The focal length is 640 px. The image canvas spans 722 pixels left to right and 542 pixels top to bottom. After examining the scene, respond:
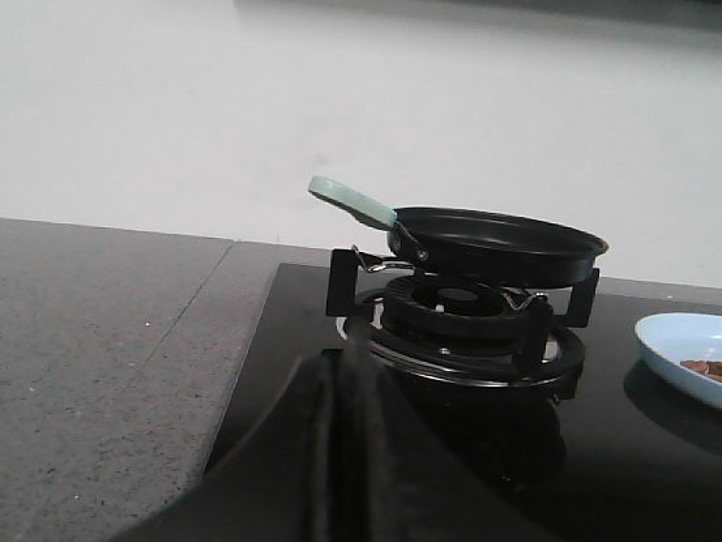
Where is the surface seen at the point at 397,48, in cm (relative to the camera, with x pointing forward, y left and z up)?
(68.8, -3.9, 23.9)

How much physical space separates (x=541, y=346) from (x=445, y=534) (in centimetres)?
36.1

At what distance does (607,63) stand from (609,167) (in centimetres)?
11.5

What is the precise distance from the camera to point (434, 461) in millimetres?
84

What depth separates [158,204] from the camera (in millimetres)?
732

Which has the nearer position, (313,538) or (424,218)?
(313,538)

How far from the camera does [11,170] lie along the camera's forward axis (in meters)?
0.713

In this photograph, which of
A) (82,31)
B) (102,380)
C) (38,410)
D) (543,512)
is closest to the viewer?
(543,512)

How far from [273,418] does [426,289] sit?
1.294 ft

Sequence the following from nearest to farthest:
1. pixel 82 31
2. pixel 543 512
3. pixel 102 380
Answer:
pixel 543 512 < pixel 102 380 < pixel 82 31

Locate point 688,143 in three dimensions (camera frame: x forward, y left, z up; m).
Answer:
(0.732, -0.368, 0.144)

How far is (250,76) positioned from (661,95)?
452mm

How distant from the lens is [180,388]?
1.244ft

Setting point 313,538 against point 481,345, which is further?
point 481,345

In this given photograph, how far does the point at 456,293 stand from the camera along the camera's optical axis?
0.481 metres

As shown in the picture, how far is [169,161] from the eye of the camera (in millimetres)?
717

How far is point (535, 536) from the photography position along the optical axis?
0.066m

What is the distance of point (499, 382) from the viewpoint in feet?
1.353

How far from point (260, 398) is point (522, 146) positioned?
1.578ft

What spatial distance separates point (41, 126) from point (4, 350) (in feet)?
1.256

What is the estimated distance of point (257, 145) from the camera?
2.346 ft

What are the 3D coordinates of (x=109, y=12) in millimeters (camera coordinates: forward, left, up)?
(666, 265, 272)

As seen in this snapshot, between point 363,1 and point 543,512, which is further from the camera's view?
point 363,1
